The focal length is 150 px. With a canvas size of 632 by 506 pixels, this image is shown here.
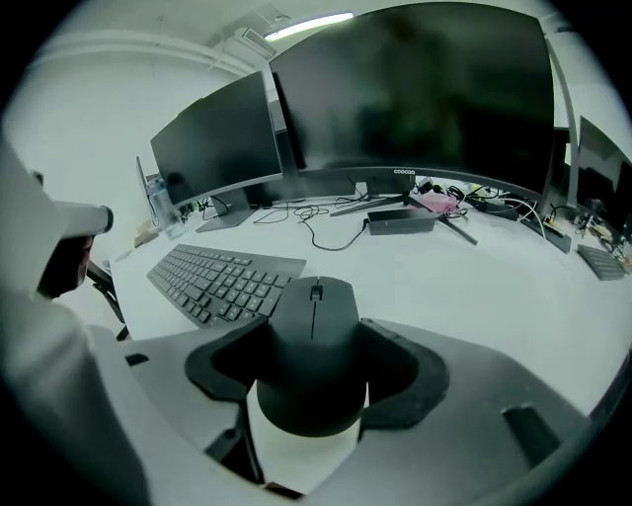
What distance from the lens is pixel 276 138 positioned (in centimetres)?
39.1

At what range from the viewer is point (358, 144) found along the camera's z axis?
296 millimetres

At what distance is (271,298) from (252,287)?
0.119 feet

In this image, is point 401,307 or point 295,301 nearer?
point 295,301

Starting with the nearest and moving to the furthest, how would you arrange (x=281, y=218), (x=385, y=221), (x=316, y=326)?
(x=316, y=326) → (x=385, y=221) → (x=281, y=218)

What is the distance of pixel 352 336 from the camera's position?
0.094 meters

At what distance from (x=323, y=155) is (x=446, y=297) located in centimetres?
39.9

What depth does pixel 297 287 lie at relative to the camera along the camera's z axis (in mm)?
123

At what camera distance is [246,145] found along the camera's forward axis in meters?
0.363

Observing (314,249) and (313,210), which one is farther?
(313,210)

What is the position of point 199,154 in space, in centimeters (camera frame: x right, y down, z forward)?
(-38.5, -30.7, 37.5)

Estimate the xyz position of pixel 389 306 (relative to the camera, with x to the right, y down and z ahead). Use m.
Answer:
(0.083, 0.067, 0.151)

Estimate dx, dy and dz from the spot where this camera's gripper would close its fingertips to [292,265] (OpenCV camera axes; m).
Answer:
(-0.024, -0.028, 0.094)

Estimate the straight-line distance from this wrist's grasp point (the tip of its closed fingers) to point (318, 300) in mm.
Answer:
15

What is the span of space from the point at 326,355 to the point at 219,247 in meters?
0.369

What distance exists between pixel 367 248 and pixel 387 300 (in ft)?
0.354

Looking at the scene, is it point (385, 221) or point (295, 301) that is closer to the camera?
point (295, 301)

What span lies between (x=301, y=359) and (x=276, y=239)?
0.271 metres

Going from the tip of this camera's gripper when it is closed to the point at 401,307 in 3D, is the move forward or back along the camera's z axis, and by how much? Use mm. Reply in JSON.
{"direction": "forward", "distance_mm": 40}

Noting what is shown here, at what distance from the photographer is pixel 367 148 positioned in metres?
0.292

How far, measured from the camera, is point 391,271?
0.639 feet

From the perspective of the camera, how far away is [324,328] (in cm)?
9.4

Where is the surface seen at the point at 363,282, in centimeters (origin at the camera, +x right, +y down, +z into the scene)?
(6.3, 4.6, 18.8)

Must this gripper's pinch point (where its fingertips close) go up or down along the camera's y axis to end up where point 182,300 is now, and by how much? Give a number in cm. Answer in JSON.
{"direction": "down", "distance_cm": 2.9}

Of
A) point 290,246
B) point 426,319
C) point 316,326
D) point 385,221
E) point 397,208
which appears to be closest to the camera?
point 316,326

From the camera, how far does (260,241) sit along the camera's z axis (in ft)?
1.084

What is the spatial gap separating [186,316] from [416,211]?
0.431m
